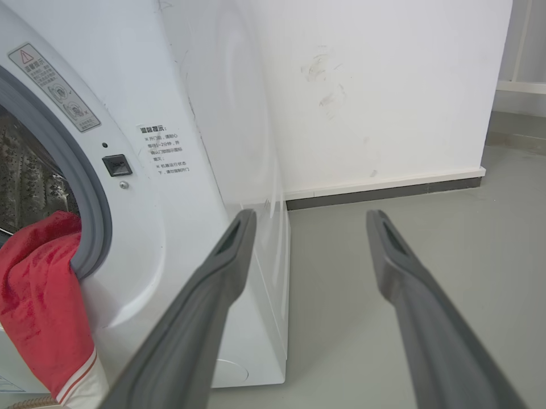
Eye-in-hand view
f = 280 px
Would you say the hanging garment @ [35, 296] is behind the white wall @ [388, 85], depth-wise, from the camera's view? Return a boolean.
False

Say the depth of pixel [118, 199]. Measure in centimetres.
33.0 cm.

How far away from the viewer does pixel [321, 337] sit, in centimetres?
60.1 cm.

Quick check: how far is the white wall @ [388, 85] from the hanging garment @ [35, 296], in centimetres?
85.5 cm.

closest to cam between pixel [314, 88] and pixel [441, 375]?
Pixel [441, 375].

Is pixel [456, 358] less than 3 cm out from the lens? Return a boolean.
False

